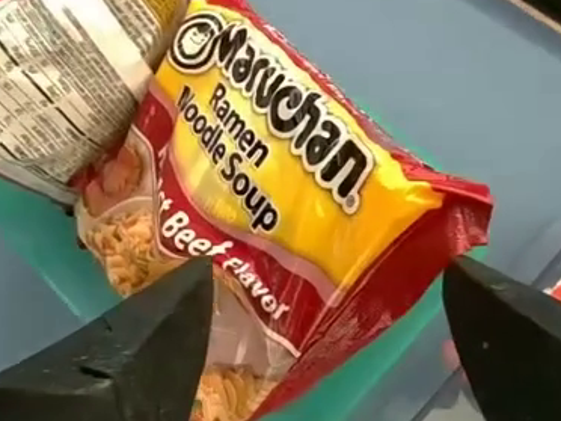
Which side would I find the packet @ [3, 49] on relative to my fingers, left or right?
left
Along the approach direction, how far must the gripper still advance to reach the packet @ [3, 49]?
4.8 centimetres
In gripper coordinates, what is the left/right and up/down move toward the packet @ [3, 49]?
9.3 centimetres to the left, 4.7 centimetres up
